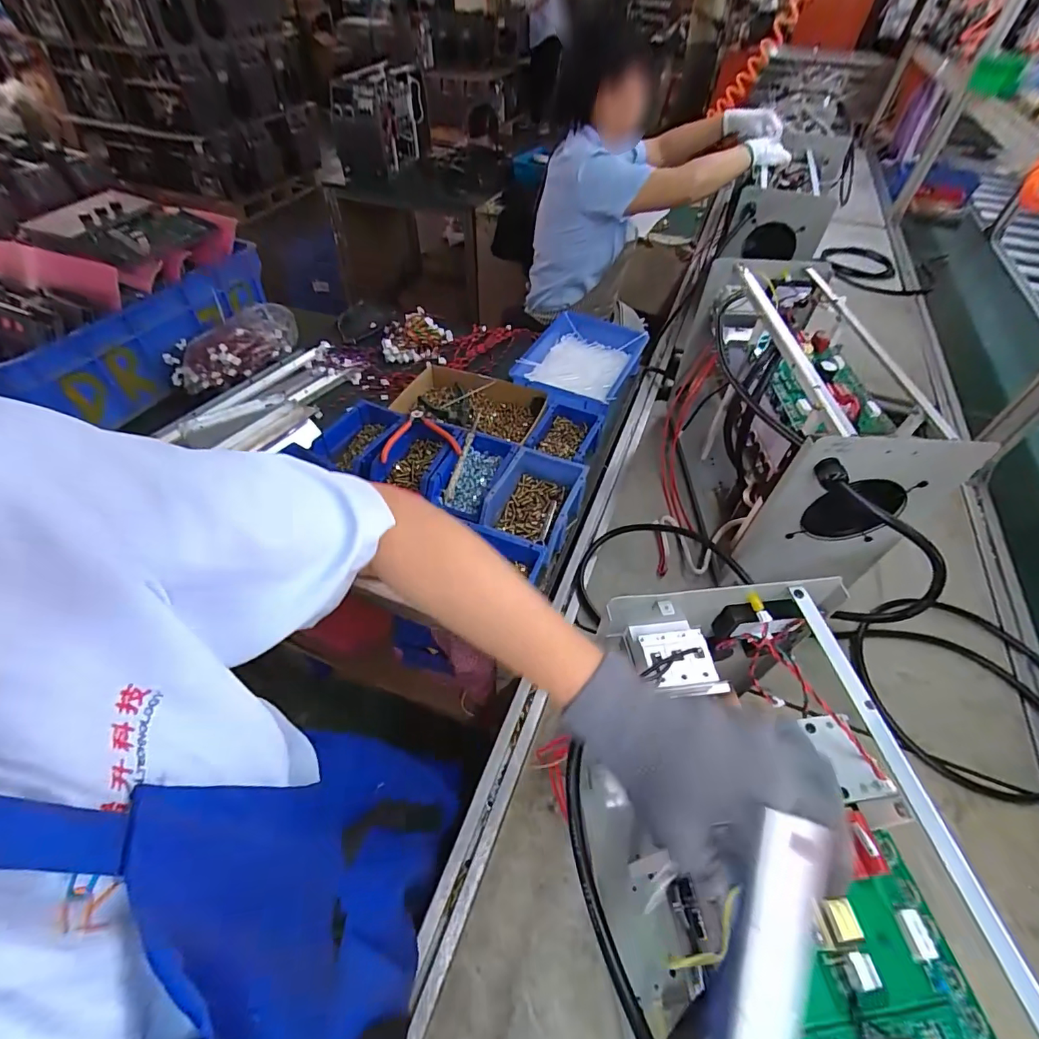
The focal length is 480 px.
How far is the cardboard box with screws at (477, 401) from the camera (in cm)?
92.7
